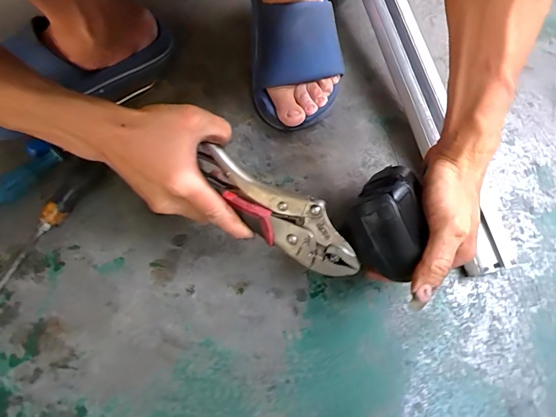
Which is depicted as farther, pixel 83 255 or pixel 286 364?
pixel 83 255

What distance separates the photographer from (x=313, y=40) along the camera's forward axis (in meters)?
0.44

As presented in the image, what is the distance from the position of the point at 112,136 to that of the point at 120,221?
0.482ft

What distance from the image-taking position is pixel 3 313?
15.02 inches

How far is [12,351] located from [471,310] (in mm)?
464

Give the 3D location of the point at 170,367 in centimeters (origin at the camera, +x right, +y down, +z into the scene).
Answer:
(-10.5, 15.6, 34.9)

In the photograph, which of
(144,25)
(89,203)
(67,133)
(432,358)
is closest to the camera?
(67,133)

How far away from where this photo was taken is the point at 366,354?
1.129ft

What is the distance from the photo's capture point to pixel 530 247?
0.39 meters

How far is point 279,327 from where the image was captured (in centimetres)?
35.9

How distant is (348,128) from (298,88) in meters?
0.09

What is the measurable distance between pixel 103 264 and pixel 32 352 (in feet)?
0.34

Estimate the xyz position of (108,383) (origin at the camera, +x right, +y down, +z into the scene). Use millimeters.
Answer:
(-162, 168, 345)

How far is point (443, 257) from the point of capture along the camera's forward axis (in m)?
0.26

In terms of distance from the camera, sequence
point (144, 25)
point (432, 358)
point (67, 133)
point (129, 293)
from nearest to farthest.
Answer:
1. point (67, 133)
2. point (432, 358)
3. point (129, 293)
4. point (144, 25)

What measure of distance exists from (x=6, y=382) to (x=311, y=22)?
19.94 inches

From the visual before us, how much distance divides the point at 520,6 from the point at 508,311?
28.8cm

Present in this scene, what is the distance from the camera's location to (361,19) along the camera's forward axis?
0.54 m

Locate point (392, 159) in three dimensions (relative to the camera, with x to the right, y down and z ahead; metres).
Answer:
(0.146, -0.062, 0.436)

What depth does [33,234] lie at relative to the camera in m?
0.41

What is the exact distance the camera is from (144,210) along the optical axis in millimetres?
417

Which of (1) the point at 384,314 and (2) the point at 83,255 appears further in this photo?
(2) the point at 83,255

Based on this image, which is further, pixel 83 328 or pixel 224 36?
pixel 224 36
